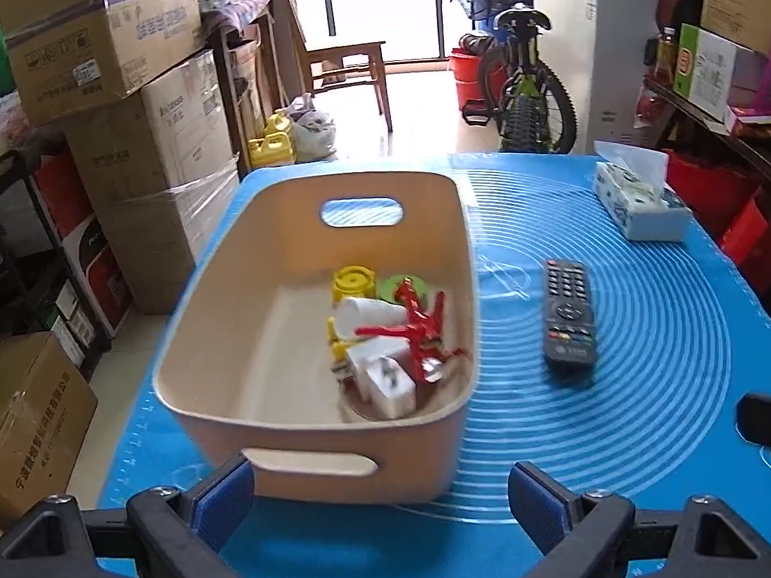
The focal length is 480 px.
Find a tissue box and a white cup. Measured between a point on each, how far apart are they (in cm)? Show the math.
Tissue box: pixel (639, 197), depth ~ 51.7 cm
White cup: pixel (371, 316), depth ~ 39.1 cm
Offset across the image ~ 36.3 cm
Depth offset = 51.7 - 39.1 = 12.6 cm
Total distance = sqrt(offset across the image**2 + depth offset**2) = sqrt(36.3**2 + 12.6**2) = 38.4 cm
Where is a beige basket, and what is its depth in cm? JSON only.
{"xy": [228, 290], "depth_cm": 39.3}
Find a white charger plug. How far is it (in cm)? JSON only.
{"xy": [386, 375], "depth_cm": 35.9}
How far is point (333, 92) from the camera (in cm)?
239.4
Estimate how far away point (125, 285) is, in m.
1.210
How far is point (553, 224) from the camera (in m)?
0.576
